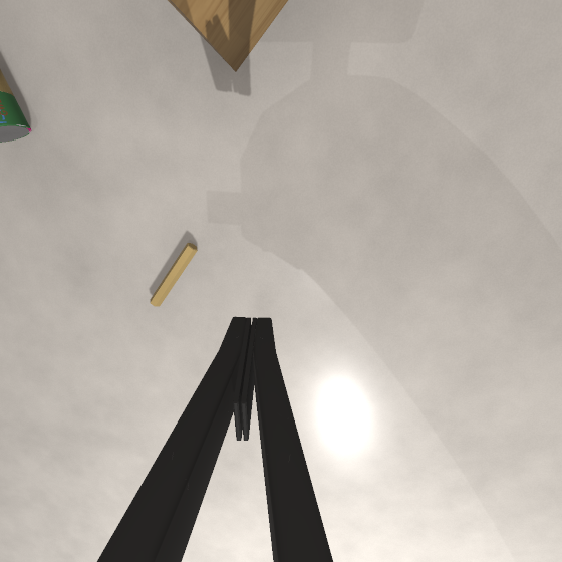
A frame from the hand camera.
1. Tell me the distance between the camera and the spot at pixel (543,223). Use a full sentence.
The distance from the camera to the spot at pixel (543,223) is 6.3 inches.
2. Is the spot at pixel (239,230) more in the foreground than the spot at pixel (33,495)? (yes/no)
yes
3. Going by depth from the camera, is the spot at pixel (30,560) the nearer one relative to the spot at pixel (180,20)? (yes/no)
no
